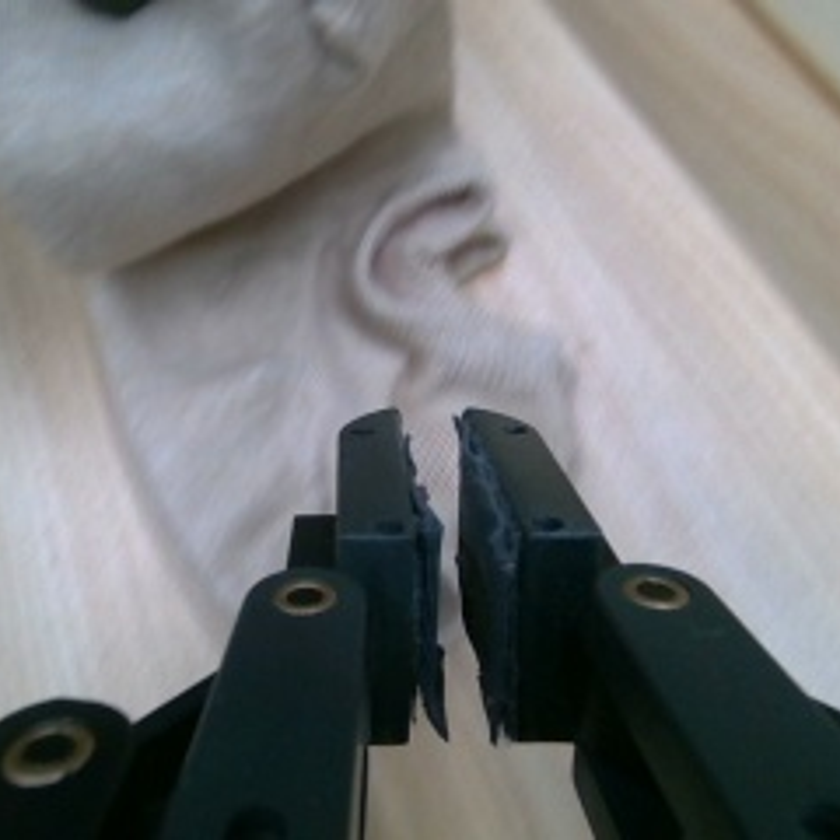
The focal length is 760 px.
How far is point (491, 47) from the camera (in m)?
0.19
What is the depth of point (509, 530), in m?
0.07
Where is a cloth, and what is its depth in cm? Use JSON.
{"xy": [250, 292], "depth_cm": 15.1}
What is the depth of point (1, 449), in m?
0.14
